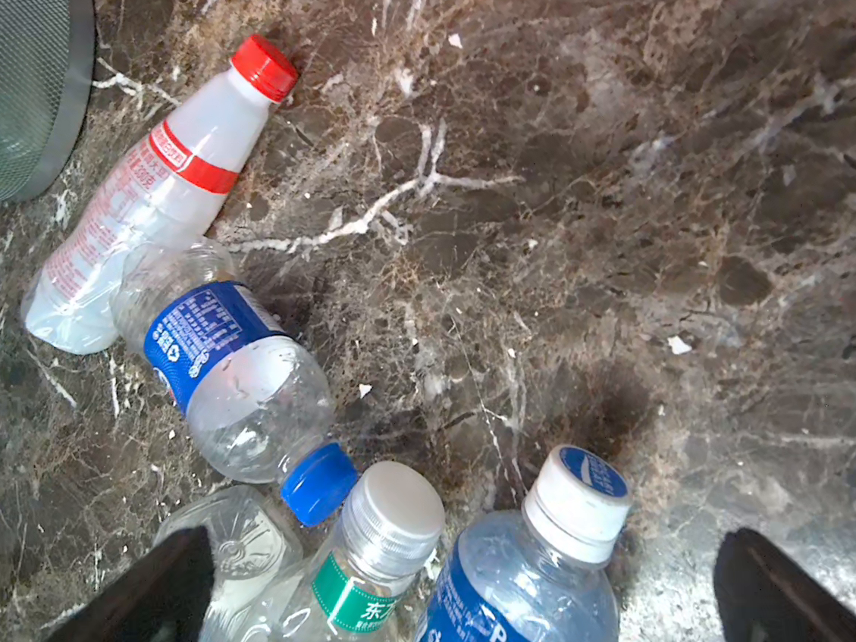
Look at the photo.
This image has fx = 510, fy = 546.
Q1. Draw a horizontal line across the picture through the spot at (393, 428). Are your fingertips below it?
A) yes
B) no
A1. A) yes

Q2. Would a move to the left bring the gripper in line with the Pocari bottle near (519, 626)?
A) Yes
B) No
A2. B) No

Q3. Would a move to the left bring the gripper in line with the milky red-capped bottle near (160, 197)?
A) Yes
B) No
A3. A) Yes

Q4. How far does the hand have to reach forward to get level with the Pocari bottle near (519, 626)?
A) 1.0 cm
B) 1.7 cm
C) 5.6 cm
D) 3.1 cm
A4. D) 3.1 cm

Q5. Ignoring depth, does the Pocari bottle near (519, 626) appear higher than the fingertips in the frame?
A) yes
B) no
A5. B) no

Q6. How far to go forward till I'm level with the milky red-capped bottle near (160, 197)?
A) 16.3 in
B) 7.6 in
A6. B) 7.6 in

